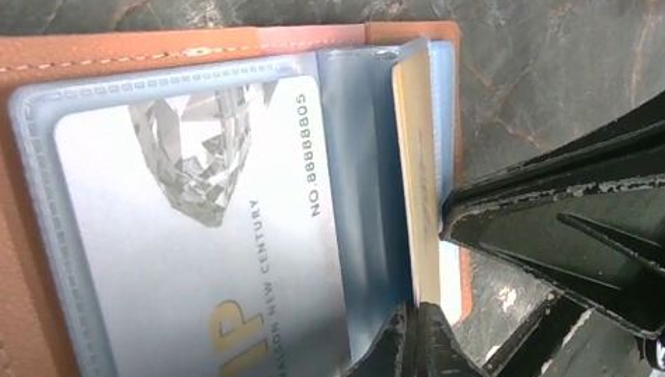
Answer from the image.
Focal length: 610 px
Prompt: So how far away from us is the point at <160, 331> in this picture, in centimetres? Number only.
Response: 12.2

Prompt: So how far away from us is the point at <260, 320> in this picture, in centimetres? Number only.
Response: 13.8

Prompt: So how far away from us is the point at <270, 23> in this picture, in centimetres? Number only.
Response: 15.2

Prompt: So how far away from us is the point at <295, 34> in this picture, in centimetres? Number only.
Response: 14.2

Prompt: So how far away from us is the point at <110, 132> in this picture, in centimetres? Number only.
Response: 11.2

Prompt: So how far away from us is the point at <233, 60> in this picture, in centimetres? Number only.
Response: 13.0

